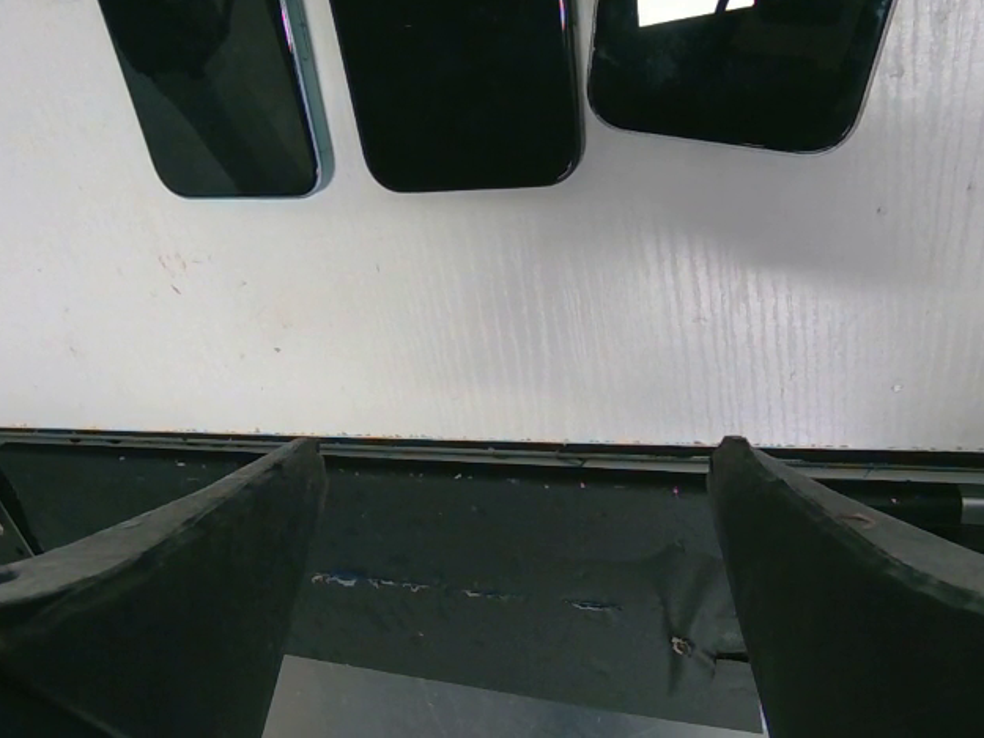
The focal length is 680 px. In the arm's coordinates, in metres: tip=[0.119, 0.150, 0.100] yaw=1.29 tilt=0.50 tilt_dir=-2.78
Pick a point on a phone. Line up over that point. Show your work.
Phone: at (457, 49)
Where the gripper would land: (605, 303)
Error right in the image ≈ -0.045 m
Error up in the image ≈ 0.076 m
Image right, in the arm's axes = (cos(yaw), sin(yaw)) = (cos(1.29), sin(1.29)) = (0.277, 0.961)
Image up, in the arm's axes = (-sin(yaw), cos(yaw)) = (-0.961, 0.277)
Move = error right × image right + error up × image up = -0.045 × (0.277, 0.961) + 0.076 × (-0.961, 0.277) = (-0.086, -0.022) m
Goal = tip + move = (0.119, 0.150) + (-0.086, -0.022) = (0.033, 0.128) m
Length of the move = √((-0.086)² + (-0.022)²) = 0.089 m
Already lined up (within 0.02 m)? 0.089 ≥ 0.02, so no
